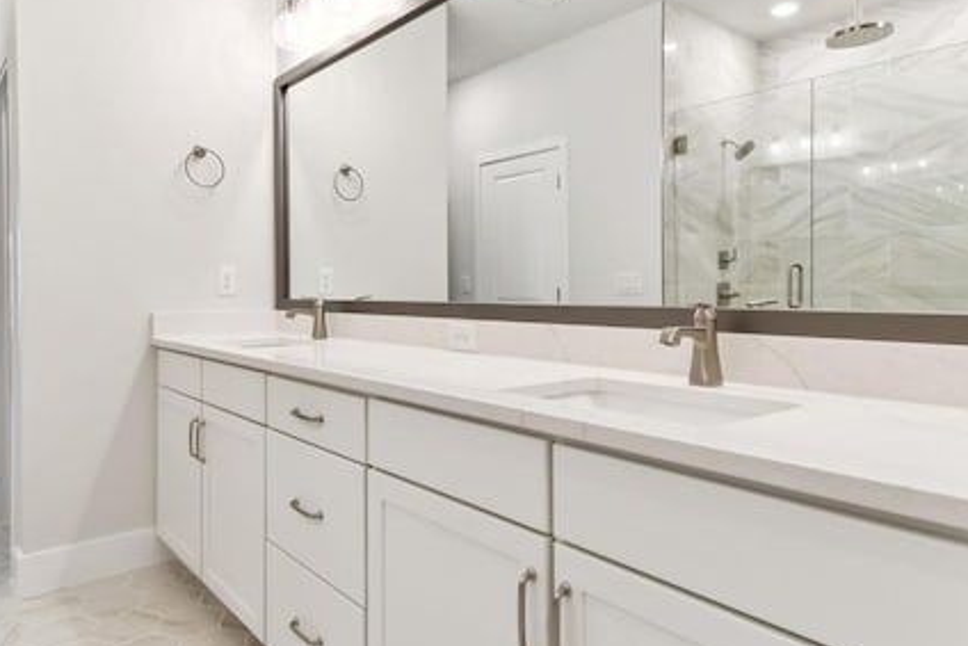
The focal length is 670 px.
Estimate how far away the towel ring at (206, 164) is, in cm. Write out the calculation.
Edges: (181, 167), (226, 167)
Actual size ≈ 18.2 cm
Apparent size = 226 − 181 = 45 px
Depth = focal length × actual size ÷ apparent size = 670 × 18.2 ÷ 45 = 271.0 cm
